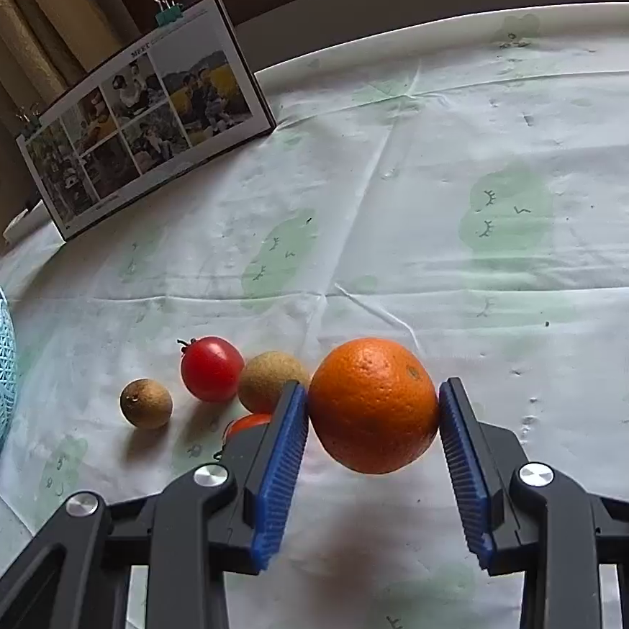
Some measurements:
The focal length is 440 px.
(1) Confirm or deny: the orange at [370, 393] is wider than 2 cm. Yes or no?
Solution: Yes.
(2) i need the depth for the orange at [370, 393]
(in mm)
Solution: 110 mm.
